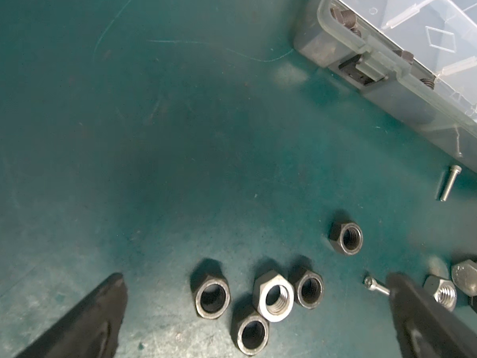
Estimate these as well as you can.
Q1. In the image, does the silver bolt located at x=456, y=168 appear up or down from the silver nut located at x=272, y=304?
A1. up

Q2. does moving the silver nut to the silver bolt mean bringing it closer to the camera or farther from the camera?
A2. farther

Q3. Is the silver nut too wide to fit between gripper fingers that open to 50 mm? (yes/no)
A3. No

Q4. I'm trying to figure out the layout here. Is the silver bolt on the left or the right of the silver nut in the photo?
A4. right

